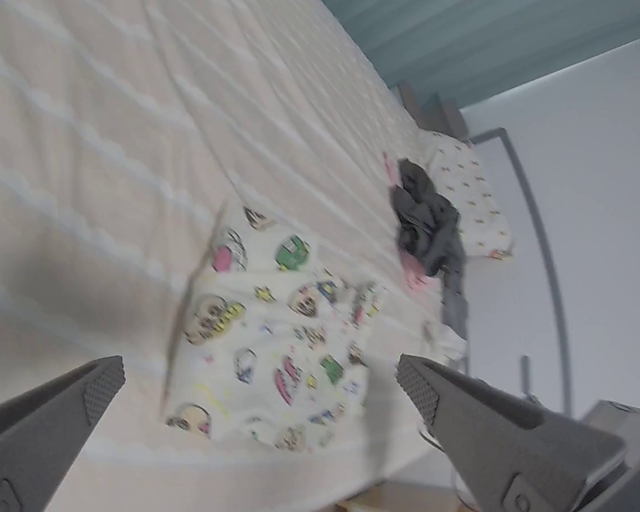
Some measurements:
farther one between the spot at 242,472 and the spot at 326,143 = the spot at 326,143
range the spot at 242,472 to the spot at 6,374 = 24.1 cm
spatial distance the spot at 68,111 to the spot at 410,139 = 126.7 cm
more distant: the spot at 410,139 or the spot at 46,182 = the spot at 410,139
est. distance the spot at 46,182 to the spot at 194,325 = 16.7 cm
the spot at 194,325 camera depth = 22.6 cm
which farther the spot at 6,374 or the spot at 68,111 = the spot at 68,111
